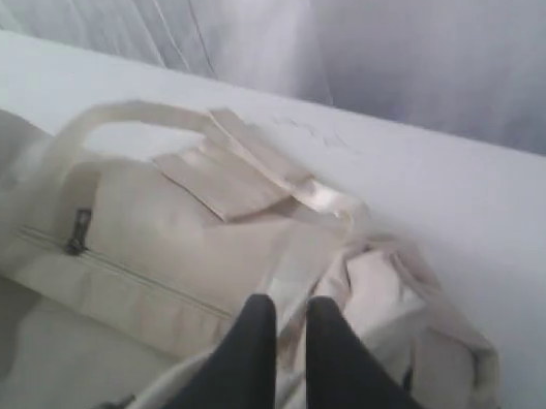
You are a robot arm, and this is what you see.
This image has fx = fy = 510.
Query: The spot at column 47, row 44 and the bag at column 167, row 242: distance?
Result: ~15.4 in.
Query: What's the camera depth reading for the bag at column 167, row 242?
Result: ~12.6 in.
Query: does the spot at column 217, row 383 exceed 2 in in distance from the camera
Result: Yes.
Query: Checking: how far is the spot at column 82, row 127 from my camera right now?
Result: ~14.7 in.
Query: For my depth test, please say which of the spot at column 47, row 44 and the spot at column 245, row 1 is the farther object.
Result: The spot at column 47, row 44.
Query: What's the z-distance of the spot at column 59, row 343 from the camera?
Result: ~12.4 in.
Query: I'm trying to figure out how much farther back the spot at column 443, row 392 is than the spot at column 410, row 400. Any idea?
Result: ~6.3 in.
